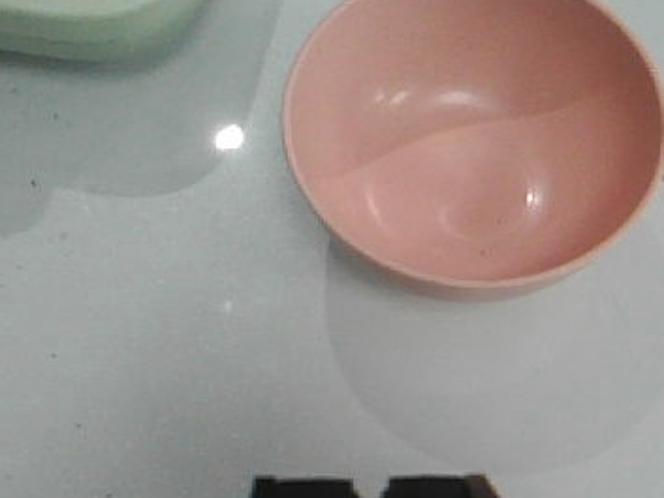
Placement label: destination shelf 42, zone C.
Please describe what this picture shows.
The picture shows an empty pink bowl on a shiny light grey surface, with part of a pale green object at the upper left and two dark gripper tips at the bottom edge.
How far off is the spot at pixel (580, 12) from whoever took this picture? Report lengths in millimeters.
345 mm.
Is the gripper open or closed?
Slightly open.
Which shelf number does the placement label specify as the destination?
The label specifies shelf 42.
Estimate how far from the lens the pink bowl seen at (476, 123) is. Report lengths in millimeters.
367 mm.
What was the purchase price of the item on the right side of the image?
The photo cannot tell.
